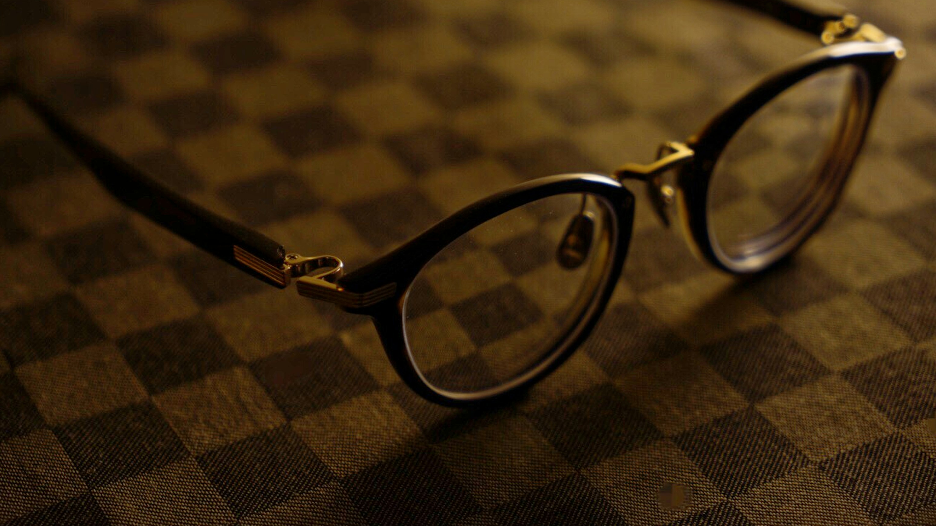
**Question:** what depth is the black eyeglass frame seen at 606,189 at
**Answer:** 29.4 cm

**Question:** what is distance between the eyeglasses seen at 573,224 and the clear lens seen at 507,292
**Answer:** 2.5 cm

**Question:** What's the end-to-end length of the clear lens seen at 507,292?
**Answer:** 4.8 cm

